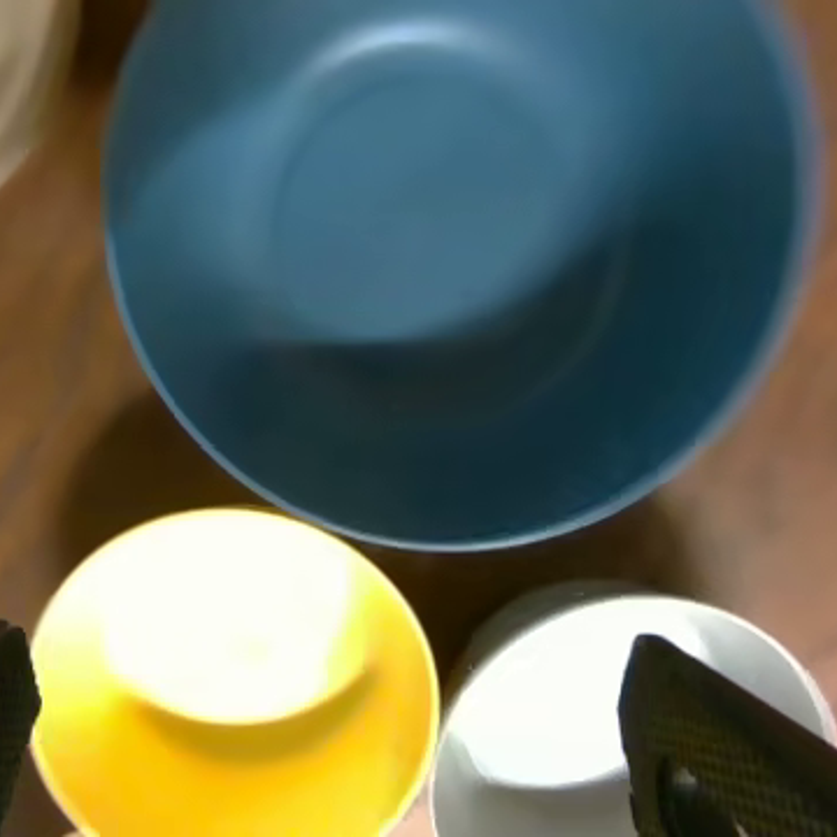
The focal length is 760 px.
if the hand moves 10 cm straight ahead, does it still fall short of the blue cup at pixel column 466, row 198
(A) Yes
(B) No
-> A
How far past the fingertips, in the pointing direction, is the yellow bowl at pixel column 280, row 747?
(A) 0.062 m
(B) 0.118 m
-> B
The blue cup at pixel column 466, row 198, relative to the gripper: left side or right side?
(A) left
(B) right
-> B
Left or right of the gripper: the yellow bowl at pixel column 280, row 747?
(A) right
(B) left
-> B
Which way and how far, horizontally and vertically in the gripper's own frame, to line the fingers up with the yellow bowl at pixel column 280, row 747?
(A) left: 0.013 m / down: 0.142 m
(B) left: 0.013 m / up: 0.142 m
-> A
